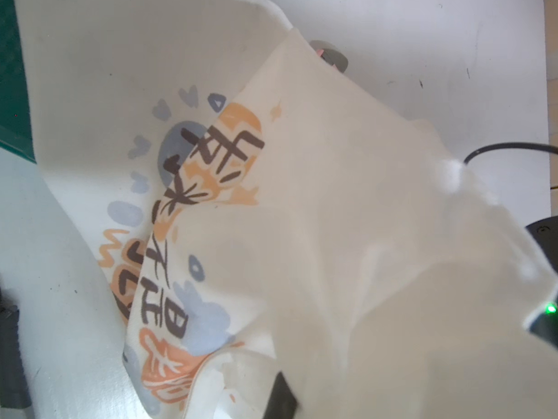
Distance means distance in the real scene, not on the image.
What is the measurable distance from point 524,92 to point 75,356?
2.110 feet

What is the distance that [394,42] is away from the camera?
33.8cm

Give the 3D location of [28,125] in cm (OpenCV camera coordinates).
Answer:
(-12.7, -4.0, 16.7)

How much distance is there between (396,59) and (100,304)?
36.1 cm

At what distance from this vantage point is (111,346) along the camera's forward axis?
0.227 metres

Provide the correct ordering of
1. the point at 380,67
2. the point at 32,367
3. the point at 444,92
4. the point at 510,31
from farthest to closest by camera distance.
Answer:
the point at 510,31 → the point at 444,92 → the point at 380,67 → the point at 32,367

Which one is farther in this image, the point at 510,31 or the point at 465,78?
the point at 510,31

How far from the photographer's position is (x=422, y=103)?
0.359 meters

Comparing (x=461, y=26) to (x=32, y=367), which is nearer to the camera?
(x=32, y=367)

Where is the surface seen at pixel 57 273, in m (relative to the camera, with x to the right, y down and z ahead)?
(-0.146, 0.040, 0.215)

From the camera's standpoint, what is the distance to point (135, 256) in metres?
0.193

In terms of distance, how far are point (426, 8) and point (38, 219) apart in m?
0.435

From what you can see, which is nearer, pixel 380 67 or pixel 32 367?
pixel 32 367

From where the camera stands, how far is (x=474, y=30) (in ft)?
1.321

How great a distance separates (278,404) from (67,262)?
199 mm

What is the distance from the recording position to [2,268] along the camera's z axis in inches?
8.00

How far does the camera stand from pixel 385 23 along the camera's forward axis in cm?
33.2

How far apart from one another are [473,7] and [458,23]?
0.151ft

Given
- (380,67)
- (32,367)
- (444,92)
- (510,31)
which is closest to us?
(32,367)

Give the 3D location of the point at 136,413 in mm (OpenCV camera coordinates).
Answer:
(-105, 143, 234)

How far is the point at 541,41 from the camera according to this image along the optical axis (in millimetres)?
482

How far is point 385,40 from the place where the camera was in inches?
13.08

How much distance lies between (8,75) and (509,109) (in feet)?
1.855
